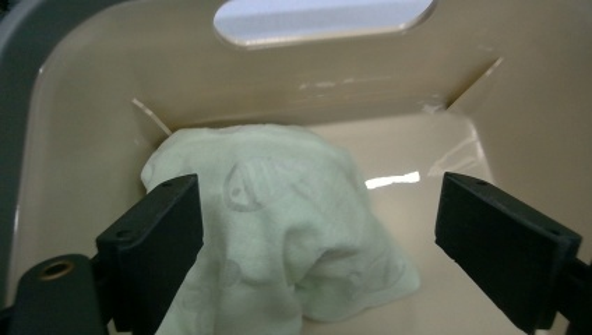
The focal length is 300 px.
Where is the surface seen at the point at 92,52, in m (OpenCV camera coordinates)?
(-0.071, -0.041, 0.105)

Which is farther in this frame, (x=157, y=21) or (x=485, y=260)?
(x=157, y=21)

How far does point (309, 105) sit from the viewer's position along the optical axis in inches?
7.16

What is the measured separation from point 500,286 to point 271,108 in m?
0.14

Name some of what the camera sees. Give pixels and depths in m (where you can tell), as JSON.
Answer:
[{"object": "pale green cloth", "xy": [279, 231]}, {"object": "cream basin", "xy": [90, 126], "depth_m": 0.118}]

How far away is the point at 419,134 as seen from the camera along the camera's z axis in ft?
0.63

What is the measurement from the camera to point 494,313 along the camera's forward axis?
164 mm

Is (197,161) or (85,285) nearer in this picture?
(85,285)

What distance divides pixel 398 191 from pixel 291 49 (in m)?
0.10

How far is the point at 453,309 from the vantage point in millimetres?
164

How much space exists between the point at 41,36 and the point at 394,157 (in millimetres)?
172

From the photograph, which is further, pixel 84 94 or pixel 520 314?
pixel 84 94

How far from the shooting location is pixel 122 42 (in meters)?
0.11

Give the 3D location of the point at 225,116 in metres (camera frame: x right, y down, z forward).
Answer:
(-0.041, -0.030, 0.176)

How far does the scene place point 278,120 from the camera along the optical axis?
19.0 cm

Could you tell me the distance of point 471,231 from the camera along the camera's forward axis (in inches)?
3.43

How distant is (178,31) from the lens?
0.11 meters

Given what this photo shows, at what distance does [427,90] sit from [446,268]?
10.9 centimetres
